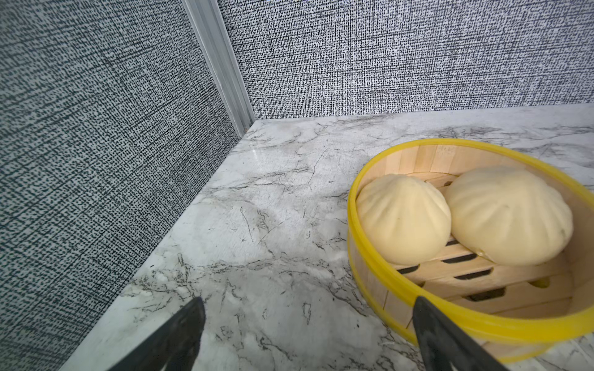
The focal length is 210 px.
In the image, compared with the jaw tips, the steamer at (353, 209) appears higher.
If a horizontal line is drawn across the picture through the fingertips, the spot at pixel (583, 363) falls below it.
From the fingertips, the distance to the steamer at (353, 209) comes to 8 centimeters.
